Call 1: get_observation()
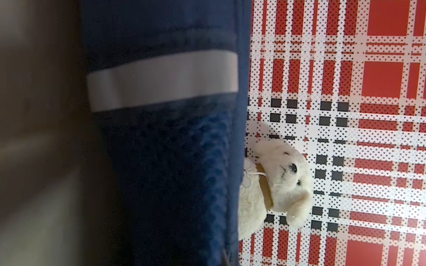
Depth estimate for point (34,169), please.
97 mm.
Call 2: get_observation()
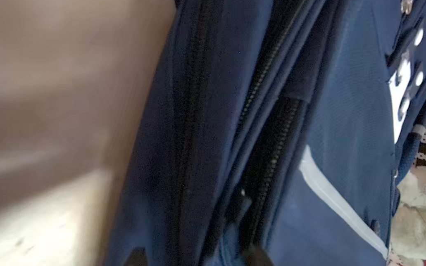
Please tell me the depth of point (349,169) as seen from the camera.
188 mm.
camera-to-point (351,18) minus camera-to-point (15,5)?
37 mm.
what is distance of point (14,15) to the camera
80 mm.
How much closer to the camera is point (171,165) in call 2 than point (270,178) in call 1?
432 mm.
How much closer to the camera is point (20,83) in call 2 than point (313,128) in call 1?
530 mm.
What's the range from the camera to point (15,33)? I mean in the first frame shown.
79 mm.
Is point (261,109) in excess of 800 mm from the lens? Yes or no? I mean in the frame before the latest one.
No.
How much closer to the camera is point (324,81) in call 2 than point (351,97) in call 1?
482 mm.
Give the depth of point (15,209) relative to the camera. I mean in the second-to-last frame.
91 mm.
